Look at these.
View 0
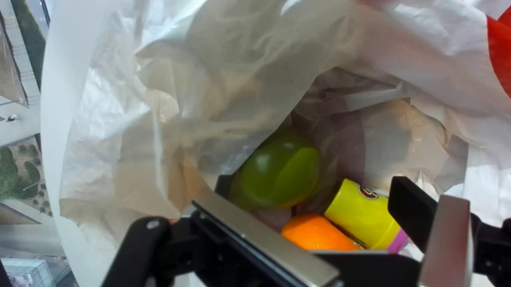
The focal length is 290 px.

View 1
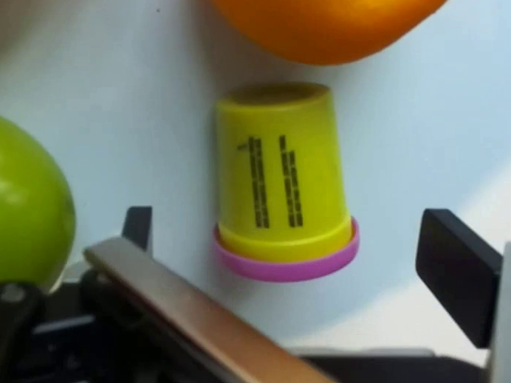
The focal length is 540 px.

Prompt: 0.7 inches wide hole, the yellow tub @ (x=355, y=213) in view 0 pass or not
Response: no

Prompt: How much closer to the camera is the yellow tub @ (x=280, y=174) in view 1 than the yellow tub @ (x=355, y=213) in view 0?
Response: 2 inches

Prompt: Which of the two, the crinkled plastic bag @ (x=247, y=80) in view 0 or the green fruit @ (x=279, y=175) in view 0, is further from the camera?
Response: the green fruit

